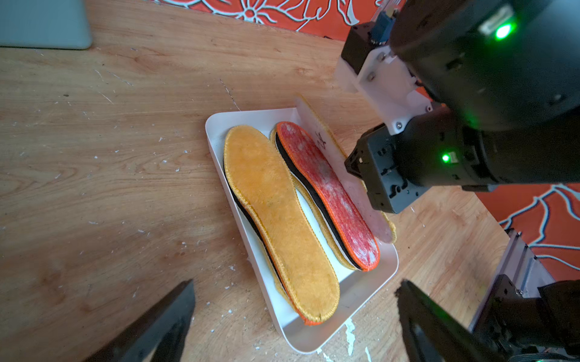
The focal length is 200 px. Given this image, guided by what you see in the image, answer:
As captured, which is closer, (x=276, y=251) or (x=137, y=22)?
(x=276, y=251)

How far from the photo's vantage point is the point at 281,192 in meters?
0.25

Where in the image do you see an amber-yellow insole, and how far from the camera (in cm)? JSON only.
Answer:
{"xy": [276, 213], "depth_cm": 23.4}

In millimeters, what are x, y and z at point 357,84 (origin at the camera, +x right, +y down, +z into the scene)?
(57, -76, 181)

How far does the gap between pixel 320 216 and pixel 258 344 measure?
0.505 feet

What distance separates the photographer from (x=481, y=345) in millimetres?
60

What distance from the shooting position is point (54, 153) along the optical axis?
20.3 cm

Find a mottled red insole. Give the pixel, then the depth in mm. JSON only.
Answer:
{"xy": [327, 191], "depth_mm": 293}

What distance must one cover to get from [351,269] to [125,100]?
364 mm

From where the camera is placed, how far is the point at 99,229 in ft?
0.62

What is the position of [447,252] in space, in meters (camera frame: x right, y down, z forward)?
(0.293, 0.139, 0.385)

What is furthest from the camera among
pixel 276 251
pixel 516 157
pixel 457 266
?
pixel 457 266

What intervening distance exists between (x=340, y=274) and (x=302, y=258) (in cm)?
8.2

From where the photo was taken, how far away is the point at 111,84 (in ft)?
0.86

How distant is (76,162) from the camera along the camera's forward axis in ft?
0.68

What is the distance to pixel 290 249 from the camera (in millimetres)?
221

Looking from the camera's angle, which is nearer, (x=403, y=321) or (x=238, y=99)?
(x=403, y=321)

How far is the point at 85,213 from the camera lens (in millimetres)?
191

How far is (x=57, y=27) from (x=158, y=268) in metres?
0.28
